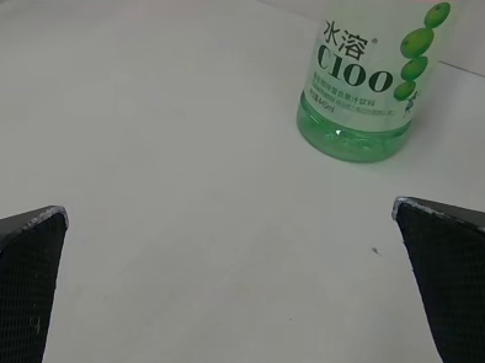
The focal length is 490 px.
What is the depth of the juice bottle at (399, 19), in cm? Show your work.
True size ≈ 5.8 cm
Endpoints: (325, 2), (450, 32)
Size in the image = √((450 - 325)² + (32 - 2)²) = 129 px
Distance from the camera = focal length · true size / size in the image = 490 · 5.8 / 129 = 22.0 cm
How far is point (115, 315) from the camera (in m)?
0.20
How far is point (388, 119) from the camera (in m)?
0.25
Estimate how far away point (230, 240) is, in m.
0.23
